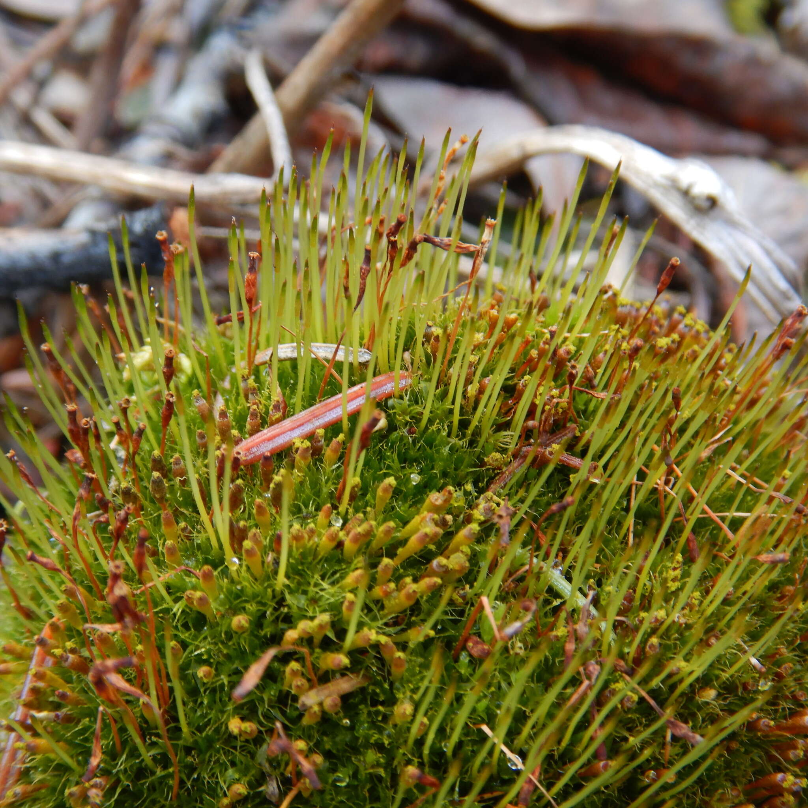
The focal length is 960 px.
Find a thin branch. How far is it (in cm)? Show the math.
Location: (669, 197)
Edge pixels: (526, 131), (800, 279)
Apparent size = sqrt((800 - 526)^2 + (279 - 131)^2) = 311 px
Physical size ≈ 3.5 cm
Depth = focal length * physical size / apparent size = 960 * 3.5 / 311 = 10.8 cm
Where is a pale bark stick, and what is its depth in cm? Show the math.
Location: (268, 113)
Edge pixels: (250, 52), (288, 182)
Apparent size = sqrt((288 - 250)^2 + (182 - 52)^2) = 135 px
Physical size ≈ 1.9 cm
Depth = focal length * physical size / apparent size = 960 * 1.9 / 135 = 13.5 cm
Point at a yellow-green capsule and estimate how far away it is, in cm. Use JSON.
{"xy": [417, 544], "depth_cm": 7.6}
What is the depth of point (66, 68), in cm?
18.2
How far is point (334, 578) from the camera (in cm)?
7.6
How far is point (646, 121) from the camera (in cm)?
17.1
